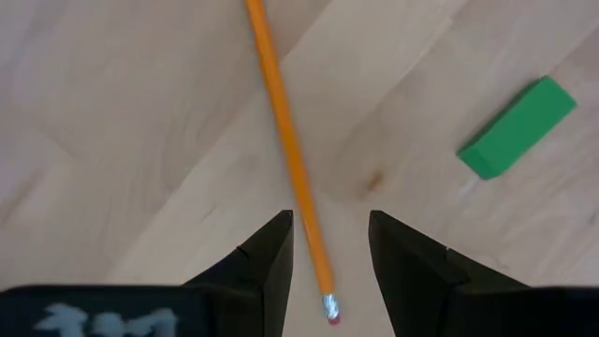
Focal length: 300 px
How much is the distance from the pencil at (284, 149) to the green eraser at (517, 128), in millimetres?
108 millimetres
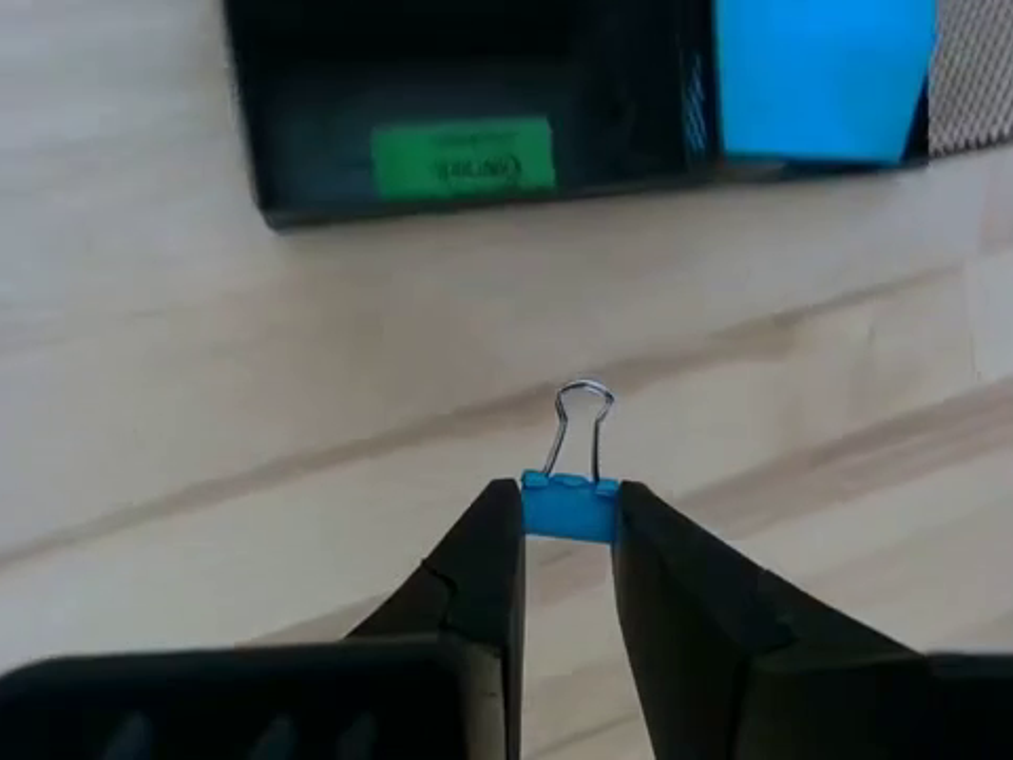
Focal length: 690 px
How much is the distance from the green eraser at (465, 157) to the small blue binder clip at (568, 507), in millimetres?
112 millimetres
